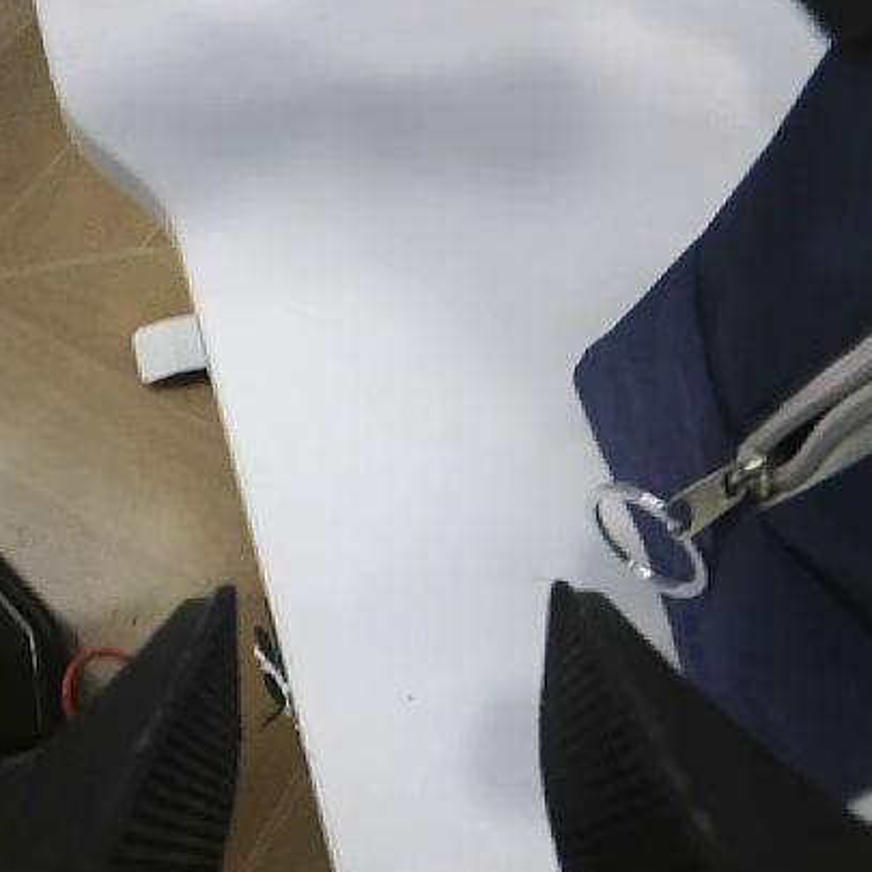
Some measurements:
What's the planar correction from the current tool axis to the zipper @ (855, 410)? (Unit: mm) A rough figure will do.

right: 68 millimetres, up: 13 millimetres

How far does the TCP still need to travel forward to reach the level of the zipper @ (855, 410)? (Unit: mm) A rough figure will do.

approx. 39 millimetres

